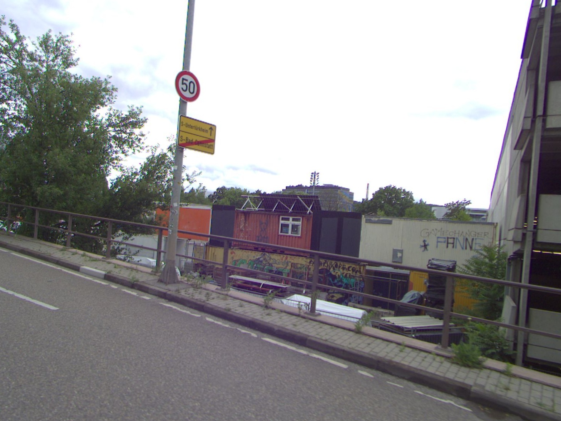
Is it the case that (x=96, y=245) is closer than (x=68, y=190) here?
No

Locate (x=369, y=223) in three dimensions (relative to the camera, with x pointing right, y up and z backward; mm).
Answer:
(5320, -777, -23129)

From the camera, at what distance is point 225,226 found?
91.1 ft

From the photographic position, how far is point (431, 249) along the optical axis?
70.7 feet

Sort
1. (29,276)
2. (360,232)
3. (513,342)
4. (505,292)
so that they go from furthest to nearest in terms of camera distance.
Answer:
1. (360,232)
2. (505,292)
3. (513,342)
4. (29,276)

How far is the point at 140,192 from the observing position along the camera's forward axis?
14.8 metres

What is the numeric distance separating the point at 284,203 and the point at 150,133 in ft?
38.1

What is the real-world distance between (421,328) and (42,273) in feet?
34.8

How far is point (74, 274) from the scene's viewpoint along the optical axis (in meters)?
8.08

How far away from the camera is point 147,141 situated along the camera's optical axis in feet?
62.3

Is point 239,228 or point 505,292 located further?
point 239,228

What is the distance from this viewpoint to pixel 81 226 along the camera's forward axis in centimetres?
1496

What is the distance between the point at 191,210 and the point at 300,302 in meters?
17.4

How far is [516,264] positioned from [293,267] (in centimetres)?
1420

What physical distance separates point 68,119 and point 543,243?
1581 cm

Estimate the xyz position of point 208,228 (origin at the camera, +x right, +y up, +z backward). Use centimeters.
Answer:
(-550, -136, -2849)

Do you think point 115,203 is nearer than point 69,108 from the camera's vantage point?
No

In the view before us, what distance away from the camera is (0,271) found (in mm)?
7398

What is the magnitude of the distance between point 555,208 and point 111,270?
11.0 meters

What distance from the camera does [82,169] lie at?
12.2 metres

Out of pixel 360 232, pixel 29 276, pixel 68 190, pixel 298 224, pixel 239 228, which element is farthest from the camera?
pixel 239 228

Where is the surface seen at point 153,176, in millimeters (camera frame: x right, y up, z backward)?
(-5041, 1280, -14775)

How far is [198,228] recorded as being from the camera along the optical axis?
28.9 m
